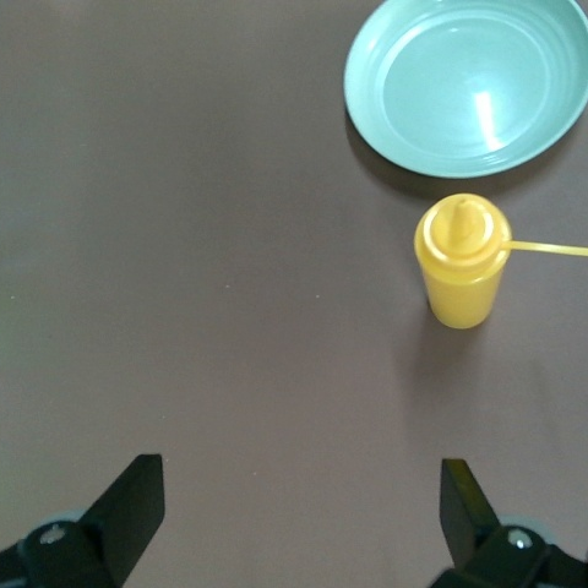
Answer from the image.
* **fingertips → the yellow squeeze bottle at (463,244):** 12.4 centimetres
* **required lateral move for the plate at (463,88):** right
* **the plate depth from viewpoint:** 40.3 centimetres
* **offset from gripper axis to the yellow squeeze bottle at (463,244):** right by 7.1 centimetres; up by 7.7 centimetres
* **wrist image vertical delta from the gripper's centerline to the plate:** up by 20.8 centimetres
